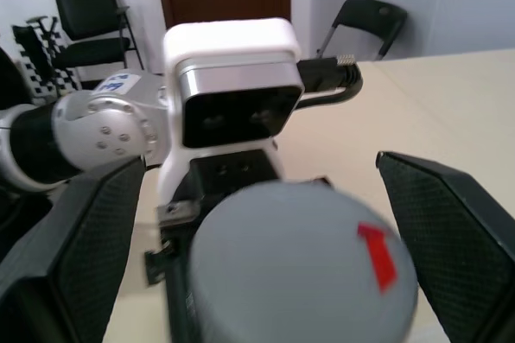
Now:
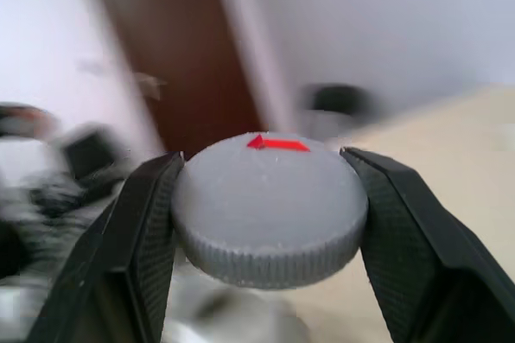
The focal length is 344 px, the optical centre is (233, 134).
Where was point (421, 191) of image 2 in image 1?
on the gripper
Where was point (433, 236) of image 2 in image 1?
on the gripper
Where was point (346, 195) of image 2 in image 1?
moved
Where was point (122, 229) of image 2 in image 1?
on the gripper
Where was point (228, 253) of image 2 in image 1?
moved
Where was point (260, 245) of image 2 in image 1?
moved
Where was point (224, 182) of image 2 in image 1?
moved
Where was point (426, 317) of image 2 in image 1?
on the gripper
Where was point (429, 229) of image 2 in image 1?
on the gripper
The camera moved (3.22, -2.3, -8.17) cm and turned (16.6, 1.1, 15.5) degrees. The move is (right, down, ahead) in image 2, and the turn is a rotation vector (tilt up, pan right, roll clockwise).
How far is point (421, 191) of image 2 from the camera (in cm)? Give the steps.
Match in image 1: it moves with the camera, so can't triangulate
Depth ≈ 7.0 cm
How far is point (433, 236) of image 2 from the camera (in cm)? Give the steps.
Match in image 1: it moves with the camera, so can't triangulate
Depth ≈ 6.1 cm
